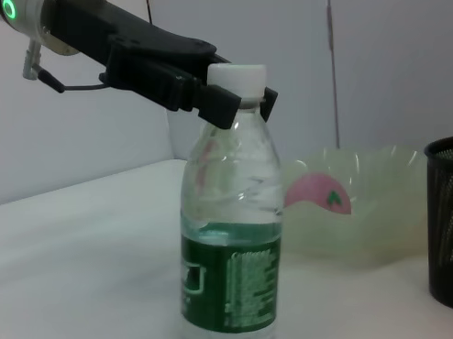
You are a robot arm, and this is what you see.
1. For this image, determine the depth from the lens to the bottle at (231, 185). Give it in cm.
around 30.8 cm
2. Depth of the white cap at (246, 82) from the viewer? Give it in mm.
around 301 mm
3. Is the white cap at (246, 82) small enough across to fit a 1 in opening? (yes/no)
yes
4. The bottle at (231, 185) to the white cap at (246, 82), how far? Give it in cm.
around 5.7 cm
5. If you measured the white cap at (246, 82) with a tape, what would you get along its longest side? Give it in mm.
around 32 mm
